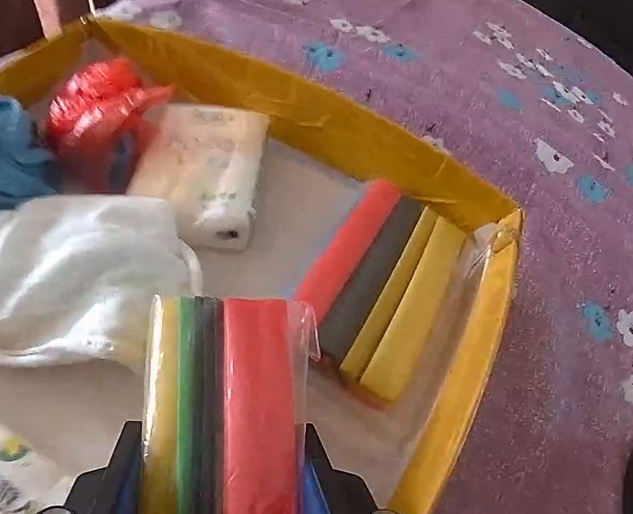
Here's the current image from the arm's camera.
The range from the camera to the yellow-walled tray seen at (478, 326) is 0.145 m.
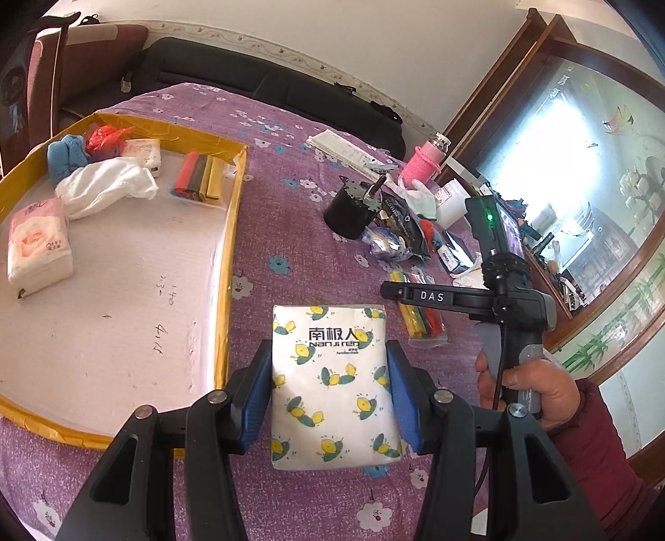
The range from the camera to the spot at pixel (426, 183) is 0.688 m.
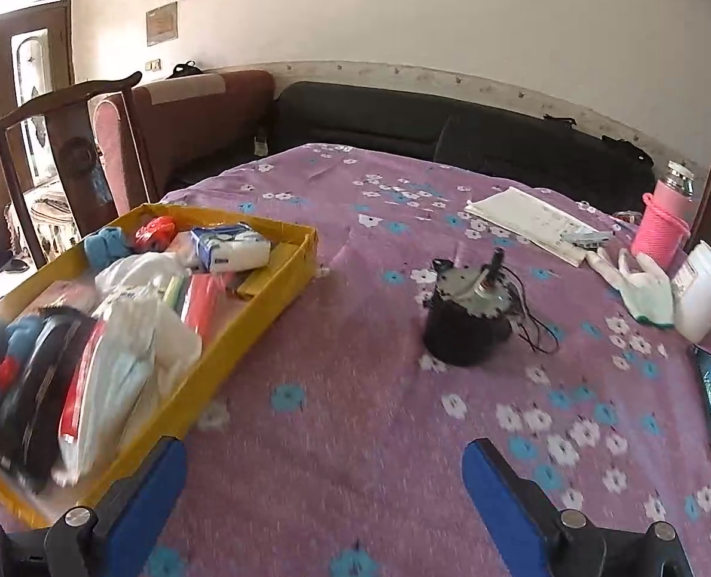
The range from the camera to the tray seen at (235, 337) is 0.223 m.
